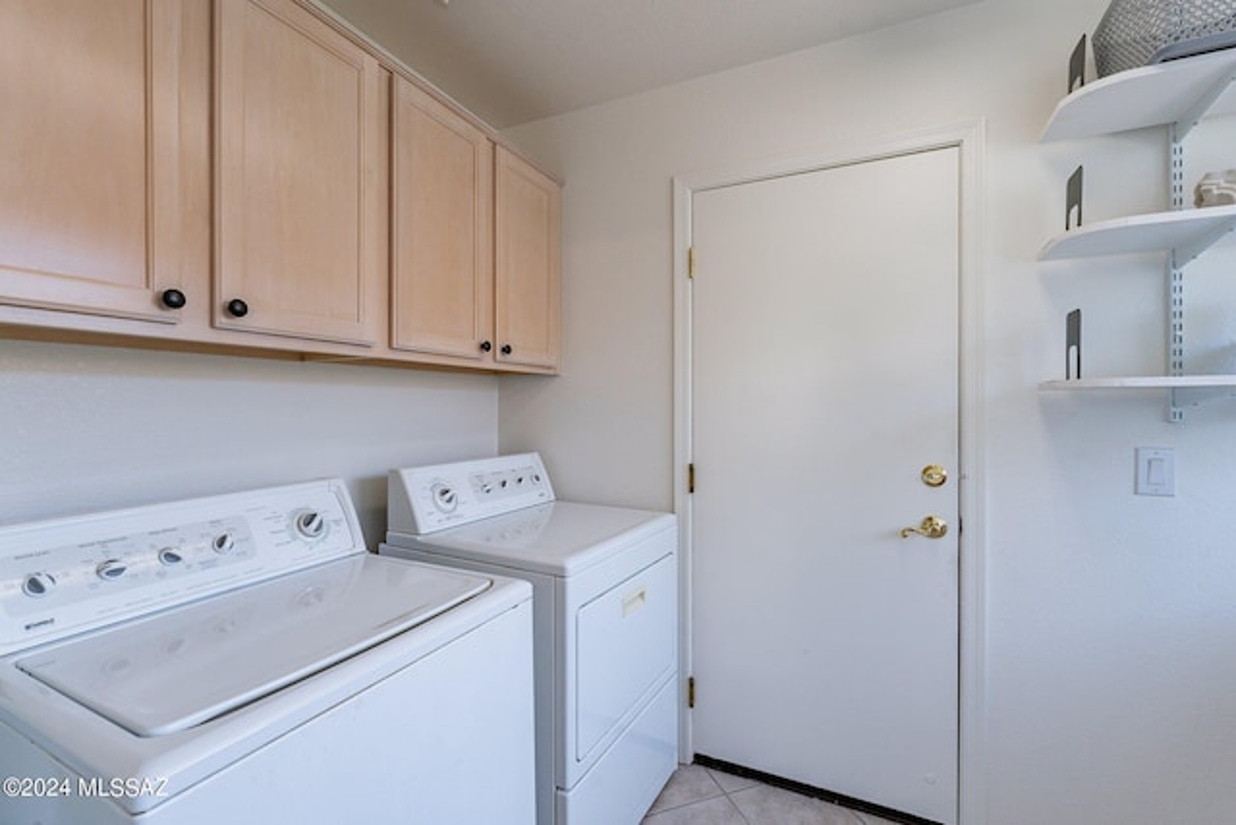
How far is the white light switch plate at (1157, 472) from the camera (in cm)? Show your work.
Endpoints: (1154, 447), (1154, 496)
Physical size: about 13.1 cm
Apparent size = 496 - 447 = 49 px
Focal length: about 530 px
Depth = focal length * physical size / apparent size = 530 * 13.1 / 49 = 141.7 cm
